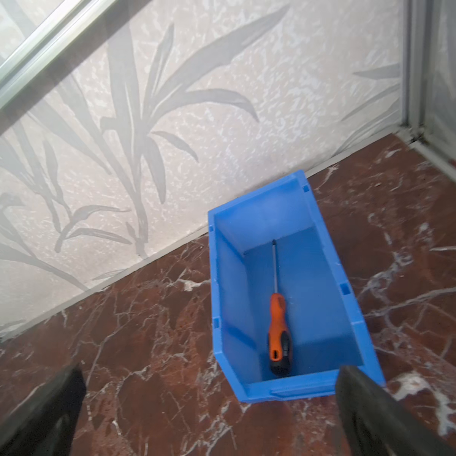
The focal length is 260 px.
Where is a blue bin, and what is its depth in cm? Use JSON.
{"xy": [278, 212], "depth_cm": 40.0}
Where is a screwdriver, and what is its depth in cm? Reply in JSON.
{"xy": [278, 336], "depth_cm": 33.2}
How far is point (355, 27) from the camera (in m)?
0.37
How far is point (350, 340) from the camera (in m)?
0.32
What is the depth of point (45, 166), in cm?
45.3
